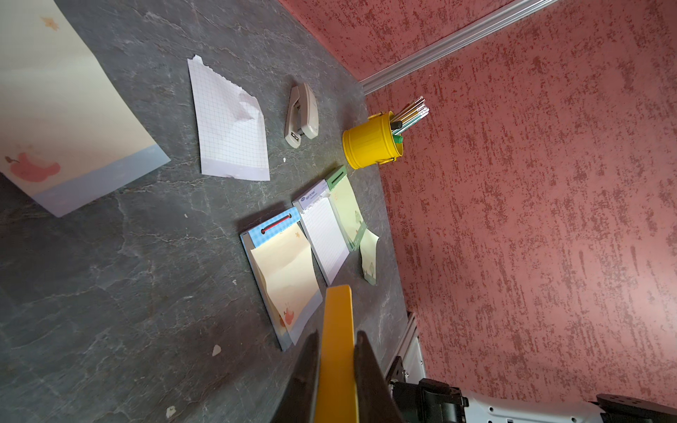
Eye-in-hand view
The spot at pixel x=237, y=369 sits 237 millimeters from the camera.
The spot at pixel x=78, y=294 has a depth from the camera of 155 millimeters.
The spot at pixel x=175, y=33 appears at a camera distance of 246 millimeters.
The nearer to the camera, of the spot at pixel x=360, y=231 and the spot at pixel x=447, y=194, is the spot at pixel x=360, y=231.
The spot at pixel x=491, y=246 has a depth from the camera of 676 millimeters.
